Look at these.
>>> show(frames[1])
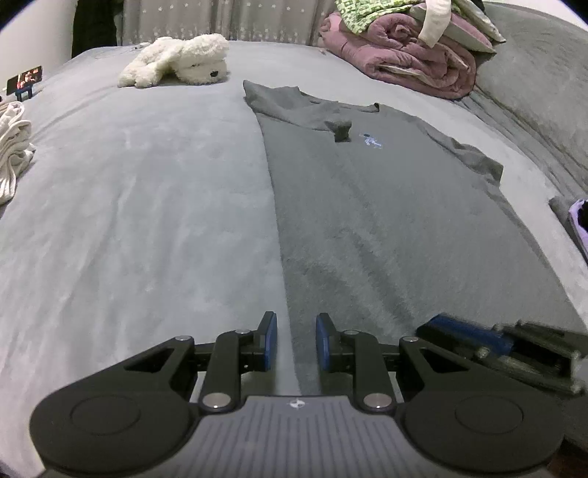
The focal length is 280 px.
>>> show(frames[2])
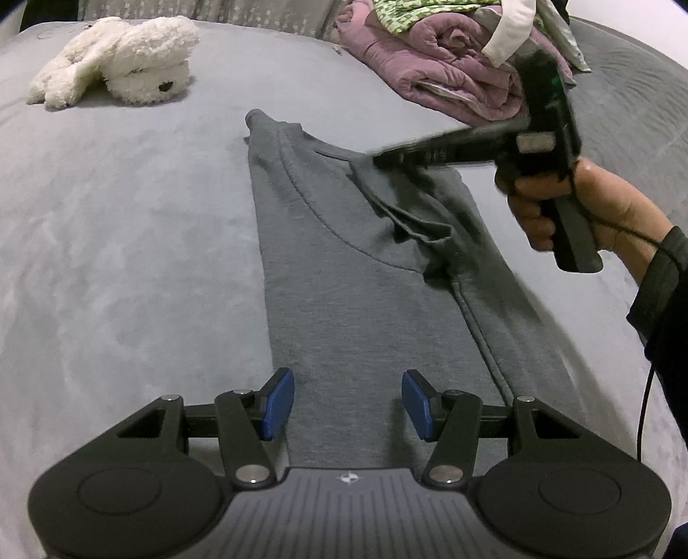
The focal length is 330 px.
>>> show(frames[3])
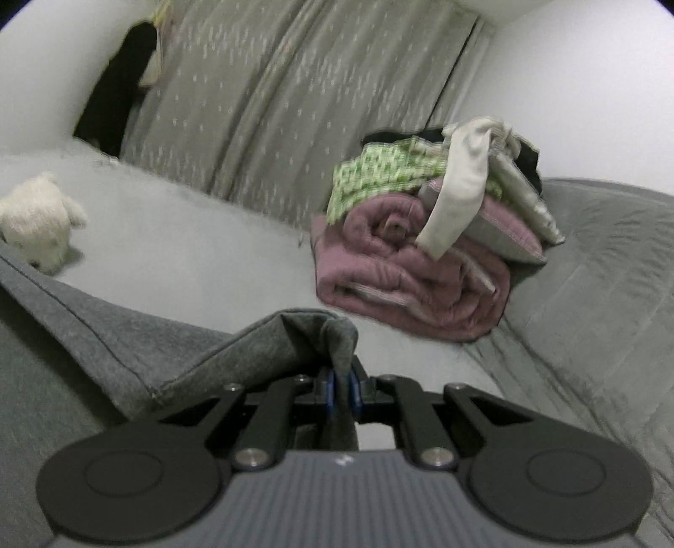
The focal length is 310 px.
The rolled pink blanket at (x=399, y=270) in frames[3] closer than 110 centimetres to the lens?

Yes.

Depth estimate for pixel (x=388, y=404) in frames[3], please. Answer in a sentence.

I'd say 9.1 centimetres.

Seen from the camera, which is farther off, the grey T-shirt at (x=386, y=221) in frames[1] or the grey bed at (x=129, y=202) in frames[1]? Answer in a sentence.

That would be the grey T-shirt.

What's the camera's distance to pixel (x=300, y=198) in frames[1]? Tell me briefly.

Depth: 25.8 centimetres.

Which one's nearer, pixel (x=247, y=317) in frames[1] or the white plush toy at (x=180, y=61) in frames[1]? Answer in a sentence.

The closer one is pixel (x=247, y=317) in frames[1].

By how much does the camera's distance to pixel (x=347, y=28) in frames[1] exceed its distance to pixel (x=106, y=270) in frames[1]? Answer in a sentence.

Depth difference is 76.7 centimetres.

